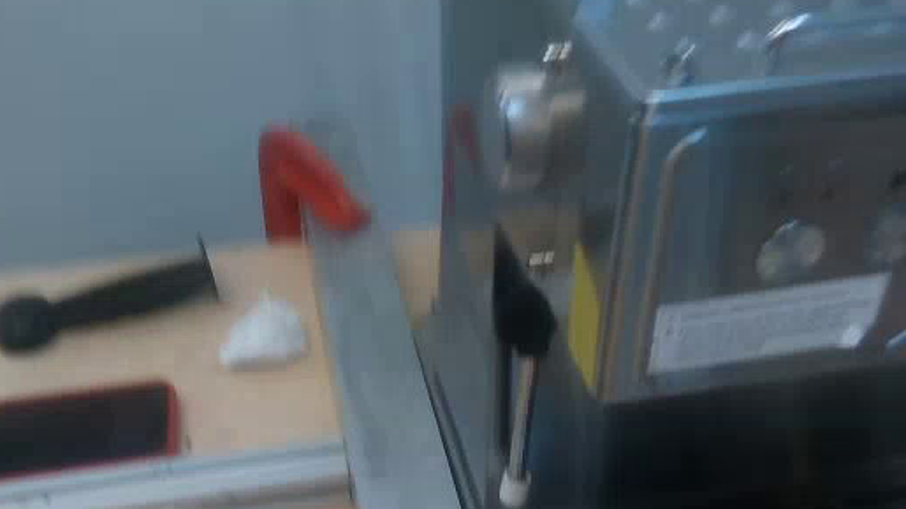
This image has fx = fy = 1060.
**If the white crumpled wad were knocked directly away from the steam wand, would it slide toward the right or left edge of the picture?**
left

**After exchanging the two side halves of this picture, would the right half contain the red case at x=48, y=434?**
yes

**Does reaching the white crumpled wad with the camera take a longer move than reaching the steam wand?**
yes

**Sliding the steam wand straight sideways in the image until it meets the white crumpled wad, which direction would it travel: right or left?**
left

